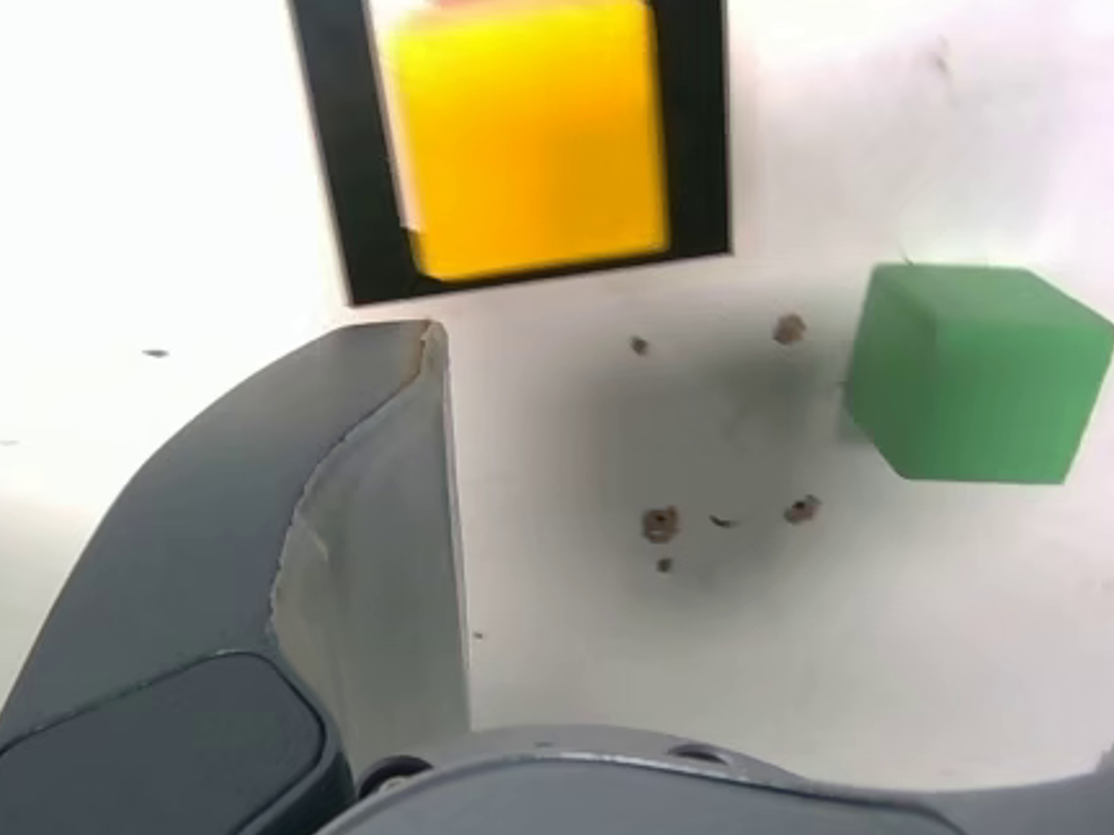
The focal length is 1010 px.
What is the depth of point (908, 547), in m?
0.289
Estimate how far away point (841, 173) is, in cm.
24.1
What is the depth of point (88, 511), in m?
0.289
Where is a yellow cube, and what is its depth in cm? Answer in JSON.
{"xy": [524, 99], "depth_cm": 15.6}
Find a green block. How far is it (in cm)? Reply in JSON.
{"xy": [976, 372], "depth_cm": 21.8}
